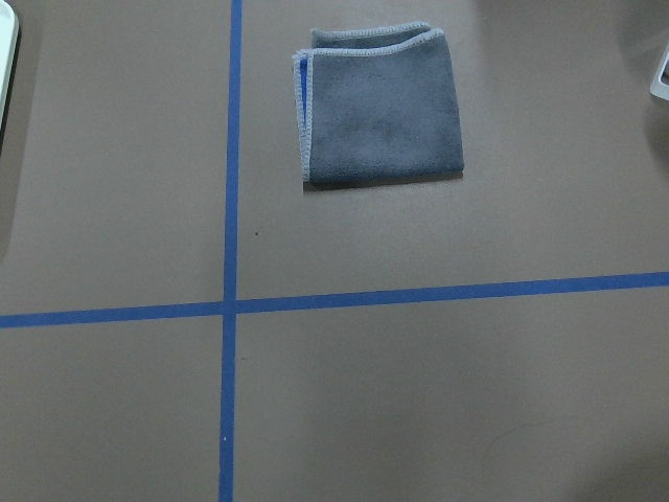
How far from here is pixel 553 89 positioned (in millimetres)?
385

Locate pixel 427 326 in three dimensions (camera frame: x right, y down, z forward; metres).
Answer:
(0.065, 0.055, 0.346)

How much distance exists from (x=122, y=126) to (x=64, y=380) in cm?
21.1

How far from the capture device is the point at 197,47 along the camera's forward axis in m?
0.43

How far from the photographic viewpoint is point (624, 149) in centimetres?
36.7

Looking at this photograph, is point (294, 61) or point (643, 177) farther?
point (294, 61)

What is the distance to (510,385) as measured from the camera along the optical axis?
1.084 ft

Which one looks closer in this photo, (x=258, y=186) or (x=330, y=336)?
(x=330, y=336)

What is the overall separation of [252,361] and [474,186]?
211 millimetres

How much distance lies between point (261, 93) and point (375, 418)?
0.901 ft

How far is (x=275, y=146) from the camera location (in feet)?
1.29

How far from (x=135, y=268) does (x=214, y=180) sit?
9.3 cm

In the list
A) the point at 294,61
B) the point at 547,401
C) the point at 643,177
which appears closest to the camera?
the point at 547,401

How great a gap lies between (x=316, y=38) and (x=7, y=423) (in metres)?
0.38

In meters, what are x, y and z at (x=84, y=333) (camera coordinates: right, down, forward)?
(-0.191, 0.064, 0.367)

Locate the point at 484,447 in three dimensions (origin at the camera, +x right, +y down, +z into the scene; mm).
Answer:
(99, 132, 322)

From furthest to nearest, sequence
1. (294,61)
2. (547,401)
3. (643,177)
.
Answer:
(294,61), (643,177), (547,401)

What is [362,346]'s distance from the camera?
1.136 feet

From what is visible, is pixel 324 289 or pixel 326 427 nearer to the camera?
pixel 326 427

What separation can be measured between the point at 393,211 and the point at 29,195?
303 mm

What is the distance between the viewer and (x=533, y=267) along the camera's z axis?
13.78 inches

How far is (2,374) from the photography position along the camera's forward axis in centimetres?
36.5

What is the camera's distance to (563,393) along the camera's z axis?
12.84 inches
